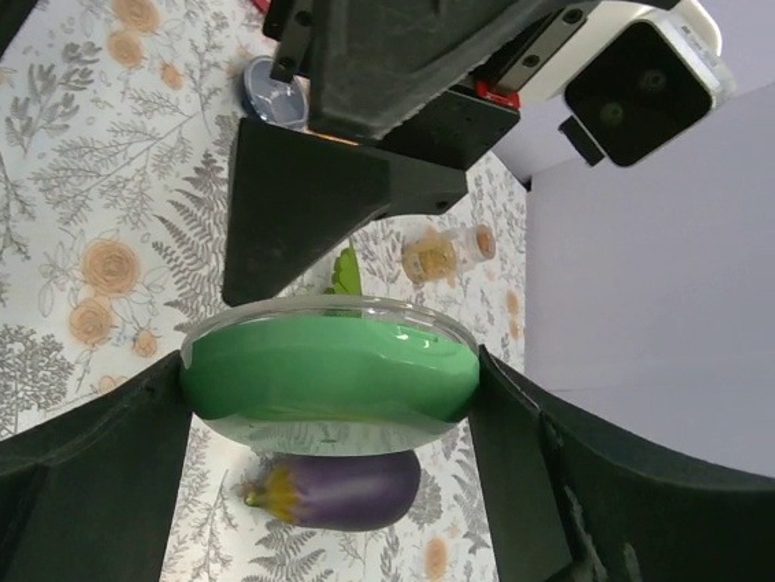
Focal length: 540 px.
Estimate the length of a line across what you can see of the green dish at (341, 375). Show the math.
True span ≈ 6.8 cm
Edges: (181, 375), (478, 375)
Apparent span = 478 − 181 = 297 px
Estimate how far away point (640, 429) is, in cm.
65.5
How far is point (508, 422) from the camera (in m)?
0.111
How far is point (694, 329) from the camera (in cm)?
65.8
